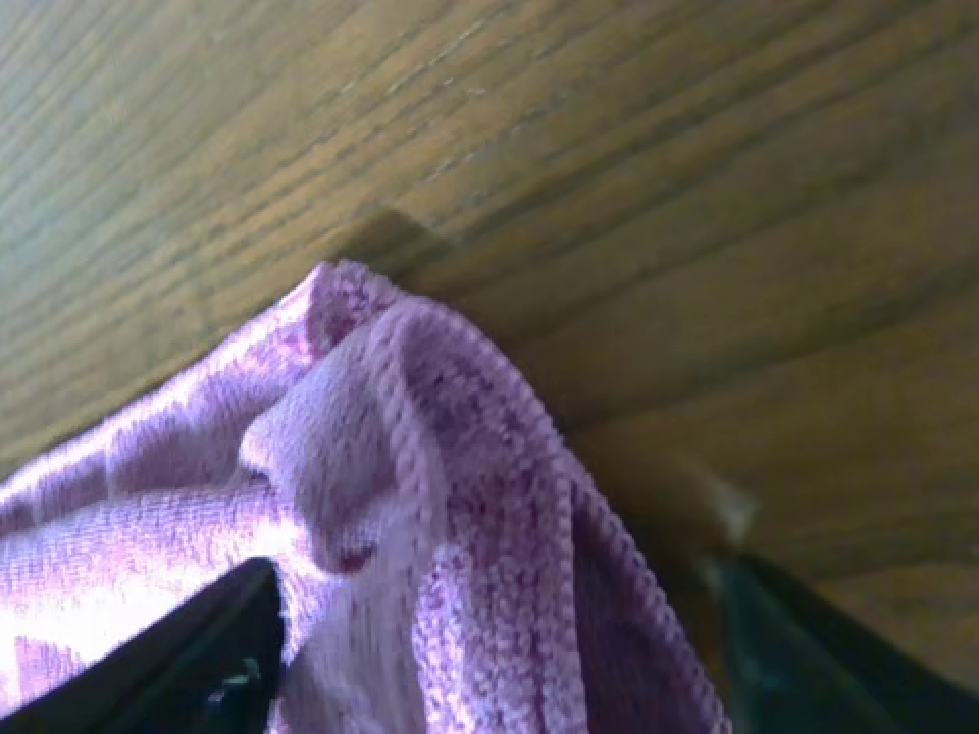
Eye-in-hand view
Give the up/down error between the gripper's forward axis and the cloth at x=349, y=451, measured in the wrist camera view.

up by 2.3 centimeters

To grab the cloth, do I steer left or right?

left

